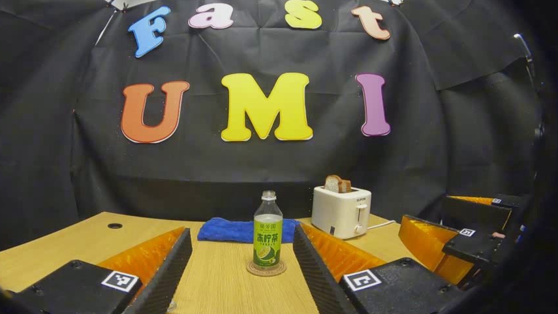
1. Point (294,185) — depth? Report lengths in metres.
0.744 m
2. Is point (311,42) more than 0.3 m from where the picture was taken?
yes
3. Find the distance between point (198,95) and point (191,111). Report lengths in metres.
0.078 m
